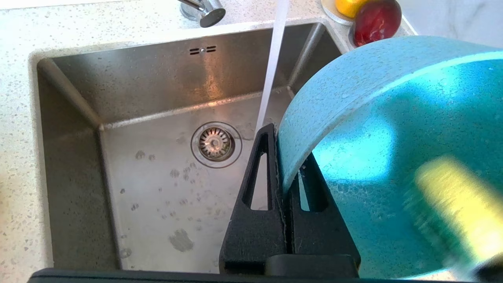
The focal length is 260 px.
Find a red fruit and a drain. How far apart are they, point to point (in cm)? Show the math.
Red fruit: at (378, 19), depth ≈ 42.6 cm
Drain: at (215, 144), depth ≈ 62.3 cm
Difference in the image plane ≈ 36.5 cm
Depth difference = 62.3 - 42.6 = 19.7 cm
Distance = √(difference in the image plane² + depth difference²) = √(36.5² + 19.7²) = 41.5 cm
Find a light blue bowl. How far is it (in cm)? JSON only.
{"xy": [399, 105], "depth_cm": 14.1}
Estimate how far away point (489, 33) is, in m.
0.39
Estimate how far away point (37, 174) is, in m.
0.31
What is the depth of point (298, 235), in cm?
7.7
